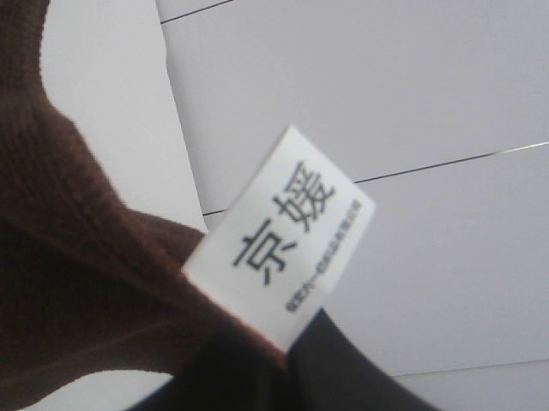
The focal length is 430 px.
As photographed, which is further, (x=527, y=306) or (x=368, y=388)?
(x=527, y=306)

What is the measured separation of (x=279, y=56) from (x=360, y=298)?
13.50 inches

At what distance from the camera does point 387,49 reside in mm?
534

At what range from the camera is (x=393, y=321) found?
572 mm

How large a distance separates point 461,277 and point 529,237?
9.1 centimetres

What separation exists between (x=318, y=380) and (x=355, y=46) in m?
0.529

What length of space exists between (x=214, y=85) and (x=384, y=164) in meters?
0.259

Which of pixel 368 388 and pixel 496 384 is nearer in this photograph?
pixel 368 388

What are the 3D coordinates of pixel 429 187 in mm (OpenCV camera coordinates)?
(194, -5, 539)

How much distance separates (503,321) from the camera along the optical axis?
0.533 metres

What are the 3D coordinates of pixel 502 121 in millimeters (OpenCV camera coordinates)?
(266, -82, 507)

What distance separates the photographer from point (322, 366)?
0.239ft

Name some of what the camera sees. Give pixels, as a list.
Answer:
- little white tag [280,236]

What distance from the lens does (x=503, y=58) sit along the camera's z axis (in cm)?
49.8

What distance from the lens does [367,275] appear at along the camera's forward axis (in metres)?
0.573

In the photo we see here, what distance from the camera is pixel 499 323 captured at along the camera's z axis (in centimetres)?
53.5

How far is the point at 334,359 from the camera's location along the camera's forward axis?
0.246 feet
